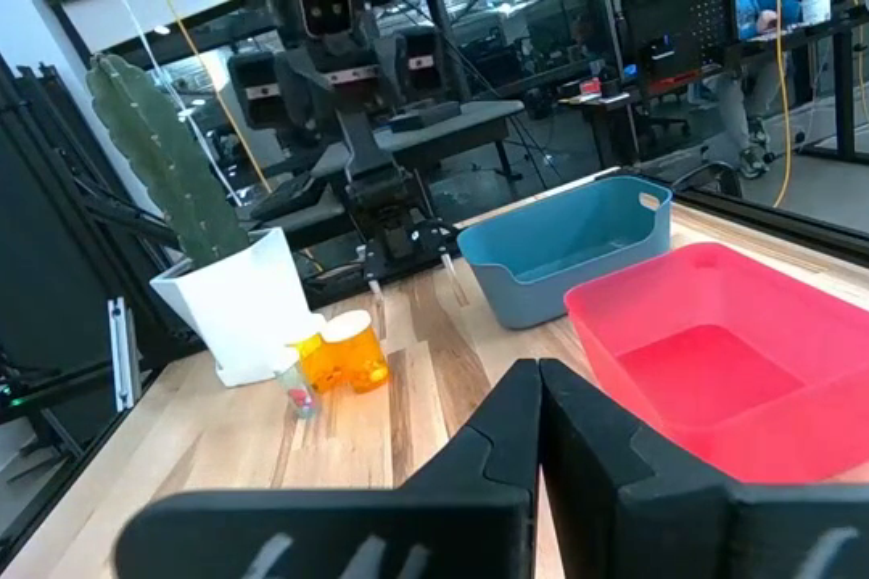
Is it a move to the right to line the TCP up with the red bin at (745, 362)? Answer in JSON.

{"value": true}

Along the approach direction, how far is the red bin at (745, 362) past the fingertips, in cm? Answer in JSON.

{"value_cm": 22.9}

